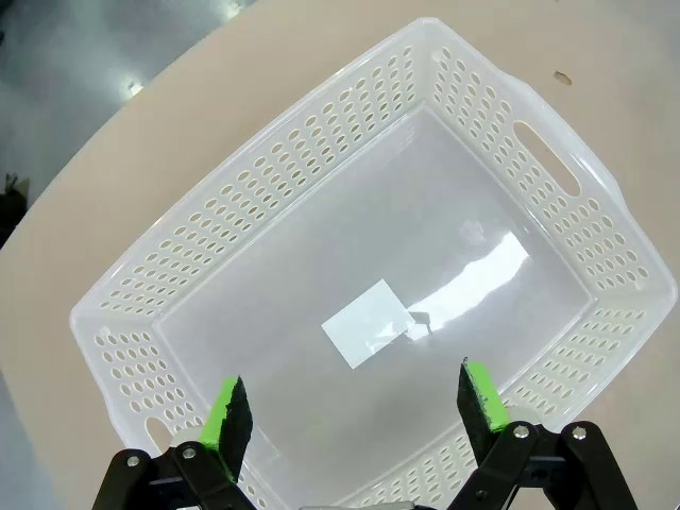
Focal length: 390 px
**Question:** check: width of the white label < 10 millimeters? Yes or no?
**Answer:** no

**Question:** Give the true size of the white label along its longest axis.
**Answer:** I'd put the white label at 50 millimeters.

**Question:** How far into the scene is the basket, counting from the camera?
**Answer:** Roughly 200 millimeters from the viewpoint.

